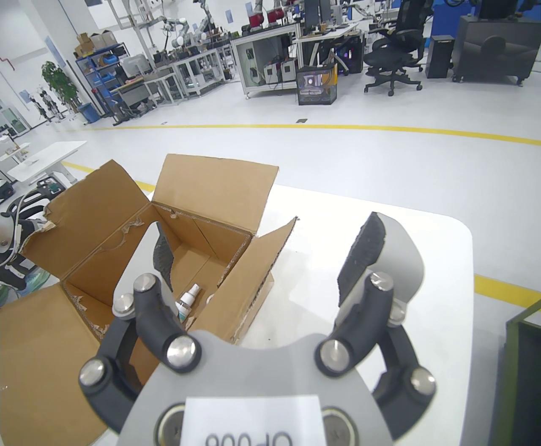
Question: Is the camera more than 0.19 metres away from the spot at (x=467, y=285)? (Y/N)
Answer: Y.

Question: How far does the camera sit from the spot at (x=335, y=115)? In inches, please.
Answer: I'd estimate 89.9 inches.

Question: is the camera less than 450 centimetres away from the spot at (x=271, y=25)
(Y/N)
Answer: Y.

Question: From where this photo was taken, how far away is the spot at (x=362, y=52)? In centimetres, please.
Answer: Approximately 308.1 centimetres.

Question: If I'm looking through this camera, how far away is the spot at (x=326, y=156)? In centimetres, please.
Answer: Somewhere near 179.1 centimetres.

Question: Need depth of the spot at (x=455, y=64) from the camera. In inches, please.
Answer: I'd estimate 88.4 inches.

